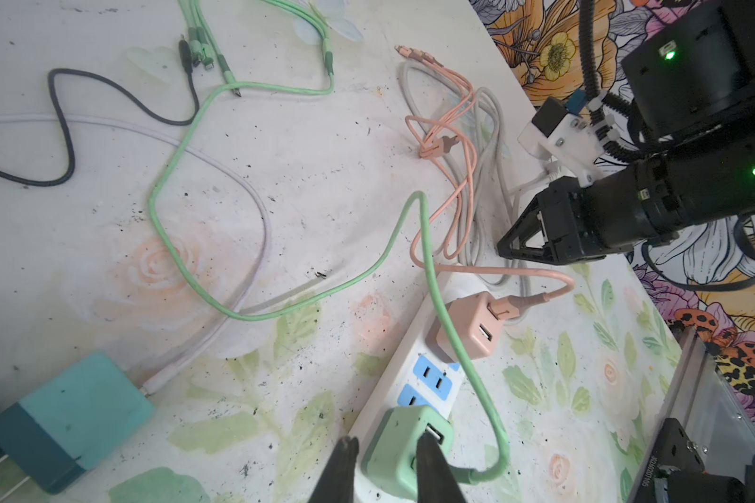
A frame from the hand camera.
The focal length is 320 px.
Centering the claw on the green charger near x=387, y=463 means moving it 2 mm right and 75 mm down.
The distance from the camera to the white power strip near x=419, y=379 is 230 mm.
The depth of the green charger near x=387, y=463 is 172 mm.
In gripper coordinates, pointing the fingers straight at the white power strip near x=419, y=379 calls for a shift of 25 mm right and 79 mm down.
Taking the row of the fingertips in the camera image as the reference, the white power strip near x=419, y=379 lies above it.
